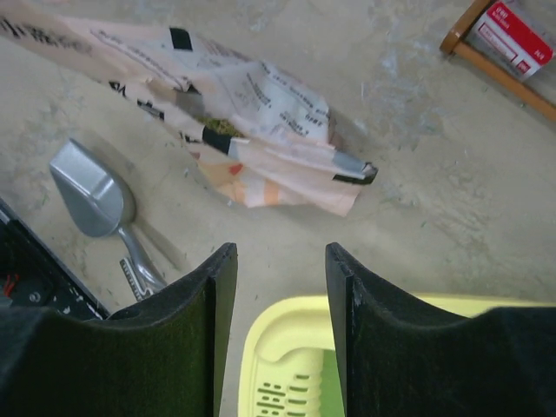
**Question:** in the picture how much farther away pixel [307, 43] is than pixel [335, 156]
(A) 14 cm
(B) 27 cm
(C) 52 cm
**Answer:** A

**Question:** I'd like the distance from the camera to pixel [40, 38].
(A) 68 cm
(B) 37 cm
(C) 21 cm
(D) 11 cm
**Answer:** C

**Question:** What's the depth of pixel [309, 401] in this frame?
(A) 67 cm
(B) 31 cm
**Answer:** B

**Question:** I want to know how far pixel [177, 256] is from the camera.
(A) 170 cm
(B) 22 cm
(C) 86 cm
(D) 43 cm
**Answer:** D

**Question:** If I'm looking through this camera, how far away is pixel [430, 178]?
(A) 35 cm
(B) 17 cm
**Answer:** A

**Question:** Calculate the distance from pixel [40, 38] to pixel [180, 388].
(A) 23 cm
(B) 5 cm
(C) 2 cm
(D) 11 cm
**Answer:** A

